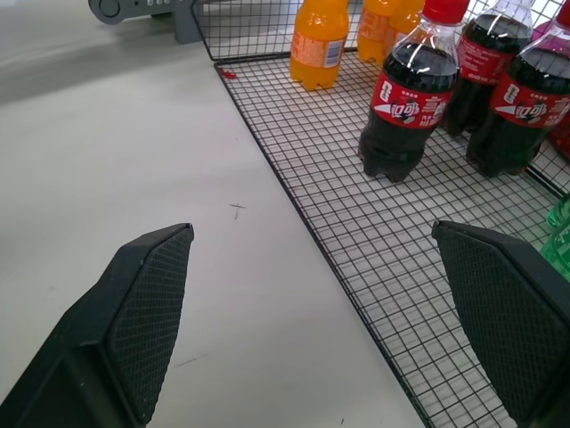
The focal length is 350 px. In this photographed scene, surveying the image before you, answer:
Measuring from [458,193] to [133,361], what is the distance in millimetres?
345

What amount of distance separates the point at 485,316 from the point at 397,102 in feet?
0.770

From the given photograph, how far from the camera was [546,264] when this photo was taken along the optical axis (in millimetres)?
69

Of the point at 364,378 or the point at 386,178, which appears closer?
the point at 364,378

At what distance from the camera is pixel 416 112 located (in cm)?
27.8

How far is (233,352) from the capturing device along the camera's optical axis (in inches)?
8.55

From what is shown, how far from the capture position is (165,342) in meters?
0.078

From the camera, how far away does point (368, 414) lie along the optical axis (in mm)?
203

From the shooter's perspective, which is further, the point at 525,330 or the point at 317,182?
the point at 317,182

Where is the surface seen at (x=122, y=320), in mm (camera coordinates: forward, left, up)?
(60, 28, -18)

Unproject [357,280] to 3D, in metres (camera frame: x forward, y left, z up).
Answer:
(0.264, -0.056, -0.050)

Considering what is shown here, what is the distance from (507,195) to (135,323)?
37.5 cm

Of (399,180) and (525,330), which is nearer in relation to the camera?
(525,330)

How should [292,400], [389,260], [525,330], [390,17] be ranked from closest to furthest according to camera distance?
1. [525,330]
2. [292,400]
3. [389,260]
4. [390,17]

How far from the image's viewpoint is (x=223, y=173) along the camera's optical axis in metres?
0.323

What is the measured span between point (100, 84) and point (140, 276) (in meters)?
0.413

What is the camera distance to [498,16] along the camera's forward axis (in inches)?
12.32

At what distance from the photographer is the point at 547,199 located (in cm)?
34.3

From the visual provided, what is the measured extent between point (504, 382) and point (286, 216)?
23.4cm

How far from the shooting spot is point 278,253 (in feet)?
0.892

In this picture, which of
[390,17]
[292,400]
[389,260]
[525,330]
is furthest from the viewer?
[390,17]

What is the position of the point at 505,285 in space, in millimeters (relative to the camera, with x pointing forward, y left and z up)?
(70, -45, -14)

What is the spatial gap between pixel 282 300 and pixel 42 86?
367 mm
